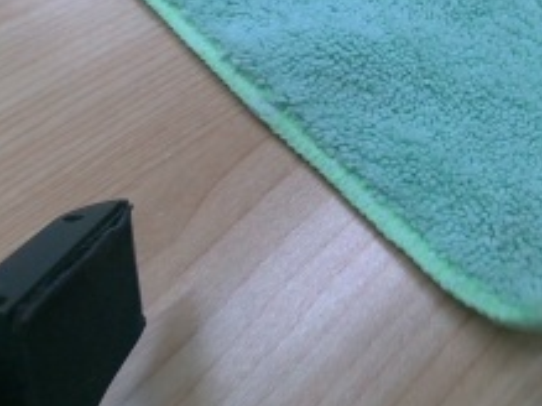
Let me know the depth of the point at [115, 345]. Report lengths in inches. 3.4 inches
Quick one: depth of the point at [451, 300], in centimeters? 11.3 centimeters
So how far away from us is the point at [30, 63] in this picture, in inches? 6.1 inches
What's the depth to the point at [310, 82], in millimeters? 145 millimeters
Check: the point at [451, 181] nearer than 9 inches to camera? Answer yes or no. yes
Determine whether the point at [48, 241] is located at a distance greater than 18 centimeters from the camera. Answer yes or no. no
